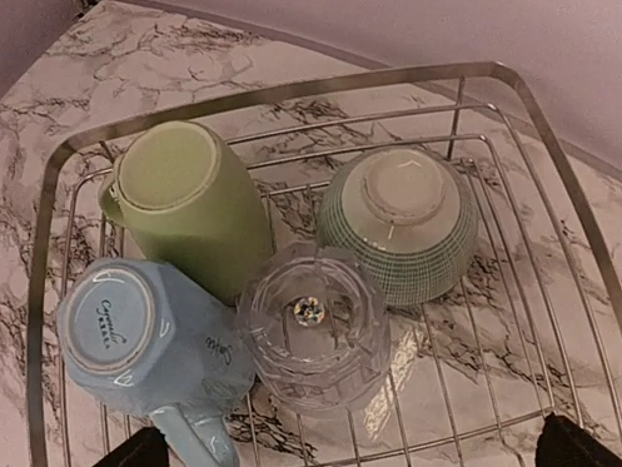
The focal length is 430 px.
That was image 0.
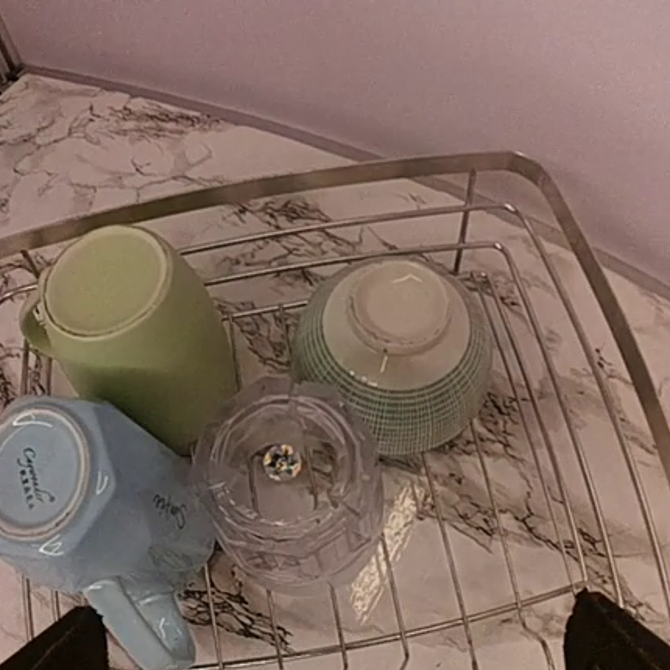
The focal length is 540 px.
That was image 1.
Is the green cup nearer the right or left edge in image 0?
left
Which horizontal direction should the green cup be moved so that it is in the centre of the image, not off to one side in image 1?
right
